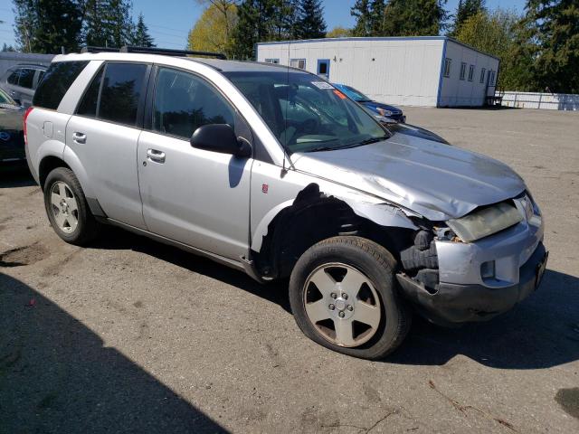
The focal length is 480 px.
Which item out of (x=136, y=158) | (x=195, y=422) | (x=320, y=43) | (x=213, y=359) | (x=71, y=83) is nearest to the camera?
(x=195, y=422)

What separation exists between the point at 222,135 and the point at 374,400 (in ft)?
6.32

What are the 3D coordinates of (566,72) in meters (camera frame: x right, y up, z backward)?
(28.41, 14.78, -49.56)

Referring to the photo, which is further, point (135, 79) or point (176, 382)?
point (135, 79)

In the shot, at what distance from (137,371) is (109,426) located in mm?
481

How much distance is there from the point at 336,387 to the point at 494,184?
1.66m

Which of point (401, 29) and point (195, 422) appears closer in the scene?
point (195, 422)

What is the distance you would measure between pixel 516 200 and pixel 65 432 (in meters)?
2.97

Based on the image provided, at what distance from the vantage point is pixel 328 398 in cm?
277

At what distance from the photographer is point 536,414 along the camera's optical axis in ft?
8.77

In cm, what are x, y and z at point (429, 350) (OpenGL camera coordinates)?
(95, -91, -329)

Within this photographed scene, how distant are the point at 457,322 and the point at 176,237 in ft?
7.38

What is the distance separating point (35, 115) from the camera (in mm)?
4930

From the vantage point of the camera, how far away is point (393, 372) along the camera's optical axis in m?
3.03

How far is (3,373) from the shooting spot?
9.51 feet

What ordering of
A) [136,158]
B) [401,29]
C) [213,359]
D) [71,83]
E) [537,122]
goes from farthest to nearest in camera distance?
[401,29]
[537,122]
[71,83]
[136,158]
[213,359]

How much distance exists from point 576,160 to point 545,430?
10.5 m

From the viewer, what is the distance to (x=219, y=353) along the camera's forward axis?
318 centimetres

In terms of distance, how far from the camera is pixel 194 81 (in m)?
3.78

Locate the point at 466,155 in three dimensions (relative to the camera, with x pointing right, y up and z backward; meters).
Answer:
(1.43, 0.50, -3.91)

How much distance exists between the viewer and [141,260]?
4.67m

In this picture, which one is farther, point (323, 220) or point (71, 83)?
point (71, 83)

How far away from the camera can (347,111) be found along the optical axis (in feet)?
14.1
